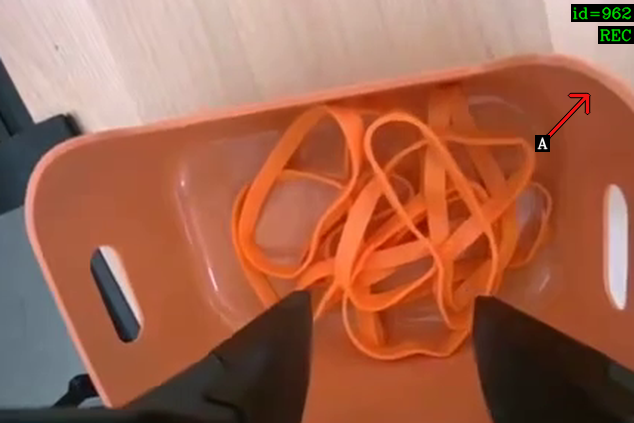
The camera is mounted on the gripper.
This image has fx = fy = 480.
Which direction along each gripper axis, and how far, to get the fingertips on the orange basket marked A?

3.9 centimeters to the right / 4.7 centimeters up / 0.9 centimeters forward

